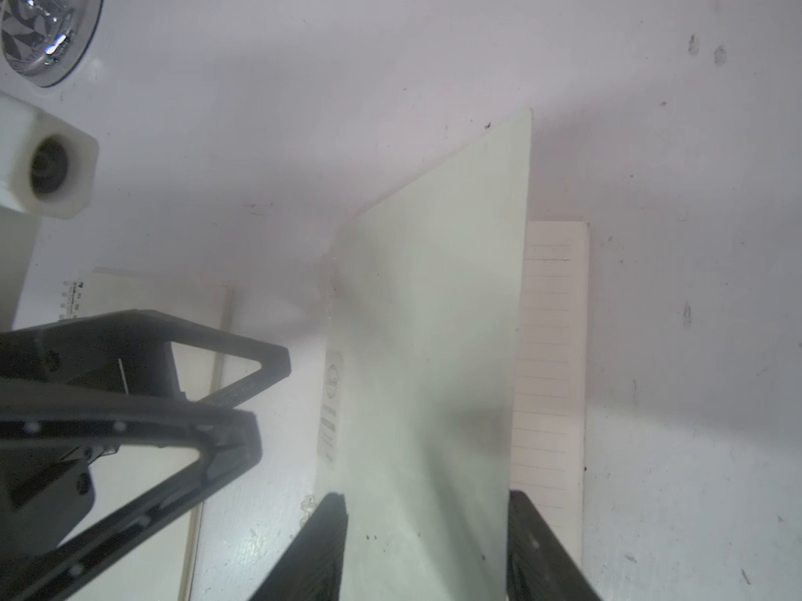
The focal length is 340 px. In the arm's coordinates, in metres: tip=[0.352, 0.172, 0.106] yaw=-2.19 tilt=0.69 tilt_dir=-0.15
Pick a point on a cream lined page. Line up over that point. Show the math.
Cream lined page: at (549, 363)
Where the gripper would land: (430, 466)
Offset right in the picture: about 0.047 m
Offset up in the picture: about 0.034 m
Picture right, in the arm's axes = (cos(yaw), sin(yaw)) = (cos(-2.19), sin(-2.19)) = (-0.580, -0.814)
Picture up, in the arm's axes = (-sin(yaw), cos(yaw)) = (0.814, -0.580)
Move = offset right * picture right + offset up * picture up = 0.047 * (-0.580, -0.814) + 0.034 * (0.814, -0.580) = (0.000, -0.058) m
New position = tip + move = (0.352, 0.172) + (0.000, -0.058) = (0.352, 0.114) m
Length of the move = sqrt(0.000^2 + (-0.058)^2) = 0.058 m
Lined up before moving (within 0.02 m)? 0.058 >= 0.02, so no
